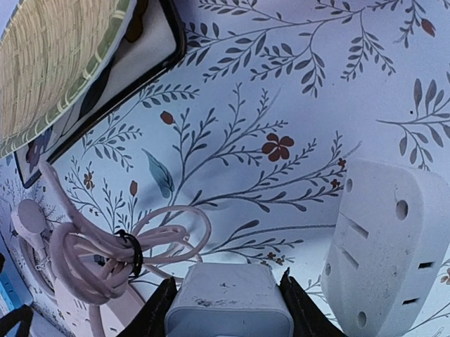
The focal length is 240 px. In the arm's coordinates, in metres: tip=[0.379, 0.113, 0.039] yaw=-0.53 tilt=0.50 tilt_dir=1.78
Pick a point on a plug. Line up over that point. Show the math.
Plug: at (228, 302)
Spot straight below the gripper: (229, 289)
Gap right in the image ~ 0.007 m
Gap up in the image ~ 0.009 m, after correcting for the viewing angle (in raw pixels, the point is below the landing spot)
Image right, in the arm's axes = (cos(yaw), sin(yaw)) = (cos(-0.53), sin(-0.53)) = (0.863, -0.506)
Image up, in the arm's axes = (-sin(yaw), cos(yaw)) = (0.506, 0.863)
Move = gap right * image right + gap up * image up = 0.007 * (0.863, -0.506) + 0.009 * (0.506, 0.863) = (0.011, 0.004) m
Target = tip + move = (0.379, 0.113) + (0.011, 0.004) = (0.390, 0.117) m
Distance to move = sqrt(0.011**2 + 0.004**2) = 0.012 m
Lined up to begin with (within 0.02 m)? 0.012 < 0.02, so yes
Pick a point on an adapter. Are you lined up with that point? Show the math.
Adapter: at (387, 246)
Spot straight below the gripper: (229, 289)
Gap right in the image ~ 0.057 m
Gap up in the image ~ 0.030 m
Image right, in the arm's axes = (cos(yaw), sin(yaw)) = (cos(-0.53), sin(-0.53)) = (0.863, -0.506)
Image up, in the arm's axes = (-sin(yaw), cos(yaw)) = (0.506, 0.863)
Move = gap right * image right + gap up * image up = 0.057 * (0.863, -0.506) + 0.030 * (0.506, 0.863) = (0.064, -0.003) m
Target = tip + move = (0.379, 0.113) + (0.064, -0.003) = (0.443, 0.110) m
Distance to move = sqrt(0.064**2 + (-0.003)**2) = 0.064 m
Lined up (within 0.02 m)? 0.064 >= 0.02, so no
